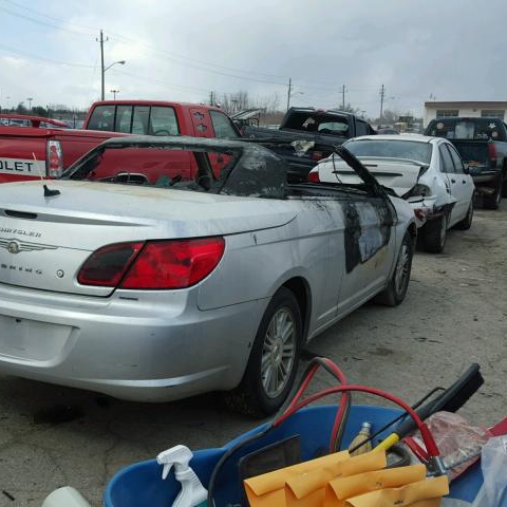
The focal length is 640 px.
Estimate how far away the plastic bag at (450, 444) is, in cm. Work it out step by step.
Edge pixels: (425, 420), (474, 461)
Physical size ≈ 21.8 cm
Size in the image = √((474 − 425)² + (461 − 420)²) = 64 px
Distance = focal length × physical size ÷ size in the image = 640 × 21.8 ÷ 64 = 218.0 cm
